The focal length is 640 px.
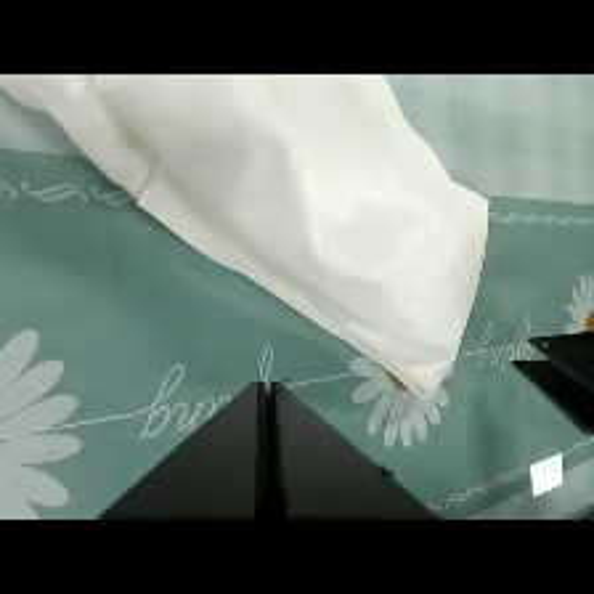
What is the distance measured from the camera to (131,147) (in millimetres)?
322

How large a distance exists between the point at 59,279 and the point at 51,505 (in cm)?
10.9

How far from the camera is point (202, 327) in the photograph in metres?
0.366

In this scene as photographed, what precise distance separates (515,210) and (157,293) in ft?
1.247

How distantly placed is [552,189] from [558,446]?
255 millimetres

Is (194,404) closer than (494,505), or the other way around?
(194,404)

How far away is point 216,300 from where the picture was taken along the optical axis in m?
0.373

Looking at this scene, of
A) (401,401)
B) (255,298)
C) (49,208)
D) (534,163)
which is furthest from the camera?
(534,163)

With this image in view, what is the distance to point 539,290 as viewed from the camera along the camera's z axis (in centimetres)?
61.0

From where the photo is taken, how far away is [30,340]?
0.993ft

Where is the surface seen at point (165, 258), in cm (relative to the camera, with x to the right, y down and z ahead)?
(-6.1, -2.7, 35.3)

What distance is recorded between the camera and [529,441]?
593 mm

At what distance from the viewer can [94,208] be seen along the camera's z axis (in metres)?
0.328

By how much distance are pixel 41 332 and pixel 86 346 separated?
0.078 feet

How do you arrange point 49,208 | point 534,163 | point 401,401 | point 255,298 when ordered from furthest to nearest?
point 534,163, point 401,401, point 255,298, point 49,208

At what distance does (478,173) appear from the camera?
549 mm

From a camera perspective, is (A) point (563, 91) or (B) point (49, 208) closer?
(B) point (49, 208)

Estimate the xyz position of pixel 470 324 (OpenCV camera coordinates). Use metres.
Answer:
(0.163, 0.015, 0.534)

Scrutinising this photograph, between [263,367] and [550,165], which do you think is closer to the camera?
[263,367]

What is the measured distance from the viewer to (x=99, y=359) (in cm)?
32.5

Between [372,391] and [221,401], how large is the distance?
0.429 ft

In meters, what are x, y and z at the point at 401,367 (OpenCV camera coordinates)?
(0.086, 0.041, 0.437)
